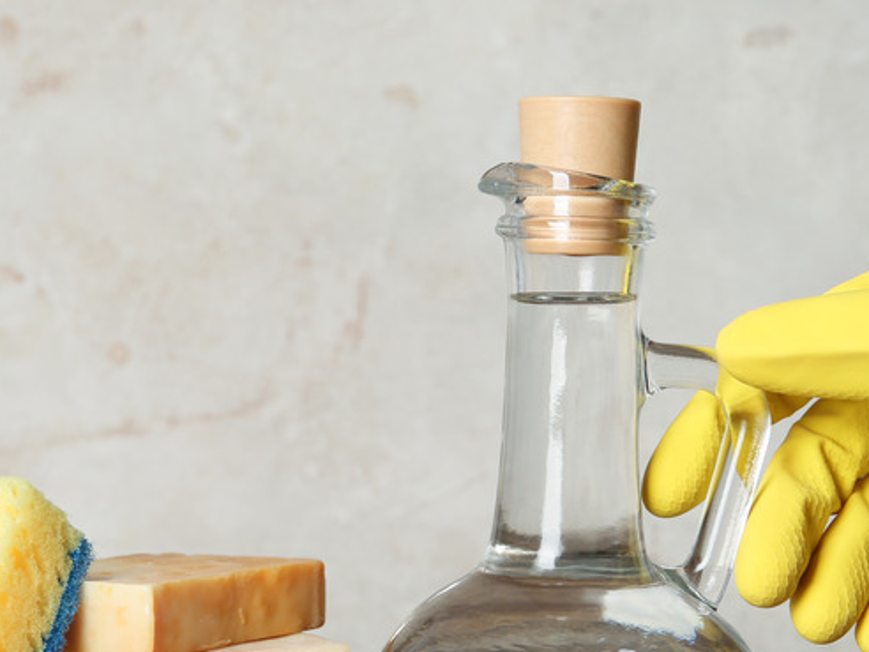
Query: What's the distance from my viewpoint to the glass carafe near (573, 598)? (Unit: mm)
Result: 602 millimetres
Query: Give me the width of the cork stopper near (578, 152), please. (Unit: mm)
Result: 29 millimetres
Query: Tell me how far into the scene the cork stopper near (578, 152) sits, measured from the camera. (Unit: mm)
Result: 608 millimetres
